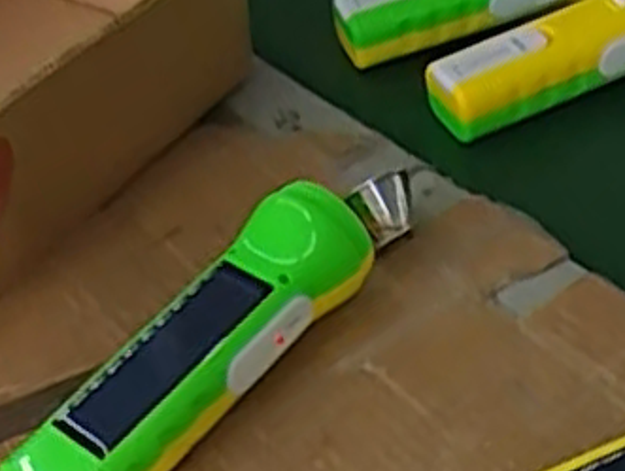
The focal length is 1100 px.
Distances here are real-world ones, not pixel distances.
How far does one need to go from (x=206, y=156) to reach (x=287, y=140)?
0.043 meters

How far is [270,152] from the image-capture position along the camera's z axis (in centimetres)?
55.1

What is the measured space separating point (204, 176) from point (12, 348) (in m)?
0.124

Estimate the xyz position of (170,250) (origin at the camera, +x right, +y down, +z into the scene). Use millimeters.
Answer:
(-66, 7, 515)

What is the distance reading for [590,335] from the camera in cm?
43.9

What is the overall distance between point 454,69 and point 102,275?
195 mm

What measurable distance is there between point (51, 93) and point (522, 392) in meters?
0.227

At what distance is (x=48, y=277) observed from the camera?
50.0 cm

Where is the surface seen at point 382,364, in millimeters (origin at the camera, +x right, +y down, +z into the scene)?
(28, 52, 442)

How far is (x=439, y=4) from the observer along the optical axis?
60.0 centimetres

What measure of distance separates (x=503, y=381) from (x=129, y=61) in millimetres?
217

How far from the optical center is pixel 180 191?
1.732ft

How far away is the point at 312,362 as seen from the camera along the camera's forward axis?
0.442 metres

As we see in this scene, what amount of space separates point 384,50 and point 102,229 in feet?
0.612

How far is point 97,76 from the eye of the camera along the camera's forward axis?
0.482 metres

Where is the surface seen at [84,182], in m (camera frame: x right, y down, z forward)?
(-0.106, -0.024, 0.516)

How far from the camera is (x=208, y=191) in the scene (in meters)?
0.524

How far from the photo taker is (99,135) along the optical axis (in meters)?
0.507
